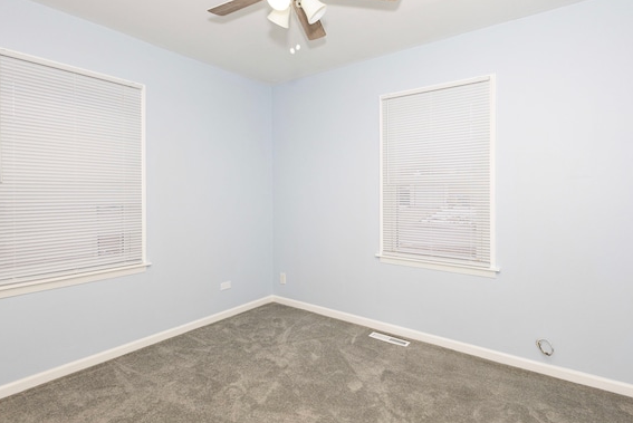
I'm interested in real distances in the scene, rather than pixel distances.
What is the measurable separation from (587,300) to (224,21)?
134 inches

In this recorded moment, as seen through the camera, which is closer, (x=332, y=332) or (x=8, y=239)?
(x=8, y=239)

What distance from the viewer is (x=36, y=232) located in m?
2.44

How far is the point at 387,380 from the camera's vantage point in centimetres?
239

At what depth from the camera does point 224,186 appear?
144 inches

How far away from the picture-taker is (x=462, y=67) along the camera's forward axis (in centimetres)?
270

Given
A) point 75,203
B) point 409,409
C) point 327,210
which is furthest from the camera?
point 327,210

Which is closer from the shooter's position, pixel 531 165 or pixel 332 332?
pixel 531 165

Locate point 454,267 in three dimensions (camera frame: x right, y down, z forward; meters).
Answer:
(1.21, 0.48, 2.79)

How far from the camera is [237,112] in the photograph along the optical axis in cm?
376

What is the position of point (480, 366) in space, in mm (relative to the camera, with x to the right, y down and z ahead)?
(1298, 1224, 2536)

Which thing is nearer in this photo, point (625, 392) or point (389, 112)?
point (625, 392)

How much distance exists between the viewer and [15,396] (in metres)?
2.28

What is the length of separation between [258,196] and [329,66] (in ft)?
5.59

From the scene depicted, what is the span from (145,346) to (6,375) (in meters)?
0.90

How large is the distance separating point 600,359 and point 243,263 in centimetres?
330

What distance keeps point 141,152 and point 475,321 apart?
10.7 feet

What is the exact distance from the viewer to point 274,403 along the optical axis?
7.09ft

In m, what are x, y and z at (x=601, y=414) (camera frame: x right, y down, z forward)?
(1.76, 1.25, 1.95)

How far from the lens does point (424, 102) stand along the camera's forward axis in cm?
291

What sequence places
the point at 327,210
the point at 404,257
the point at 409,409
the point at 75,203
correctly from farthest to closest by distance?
the point at 327,210 → the point at 404,257 → the point at 75,203 → the point at 409,409

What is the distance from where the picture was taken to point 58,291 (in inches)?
99.9

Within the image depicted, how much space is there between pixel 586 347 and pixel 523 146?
4.98 feet
